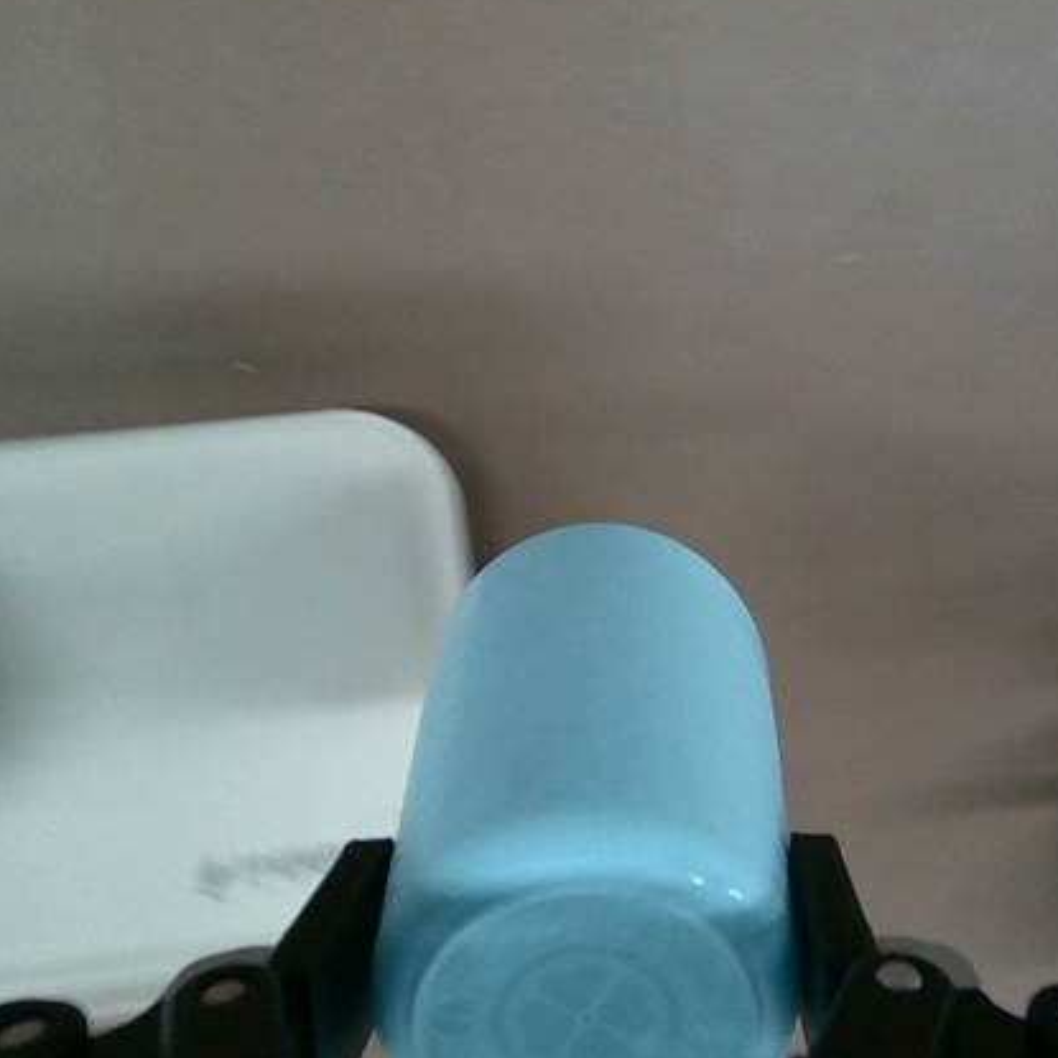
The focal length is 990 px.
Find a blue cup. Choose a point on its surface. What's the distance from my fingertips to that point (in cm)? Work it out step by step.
Where the fingertips would meet: at (593, 879), depth: about 16.4 cm
Blue cup: at (587, 947), depth: about 11.7 cm
Ahead = object depth - fingertip depth = 11.7 - 16.4 = -4.7 cm
Right of the fingertips: about 0.2 cm
Down from the fingertips: about -1.0 cm
Total distance = sqrt(ahead^2 + right^2 + down^2) = sqrt((-4.7)^2 + 0.2^2 + (-1.0)^2) = 4.8 cm
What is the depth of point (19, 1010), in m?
0.106
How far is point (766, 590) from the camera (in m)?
0.362
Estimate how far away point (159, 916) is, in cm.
37.0
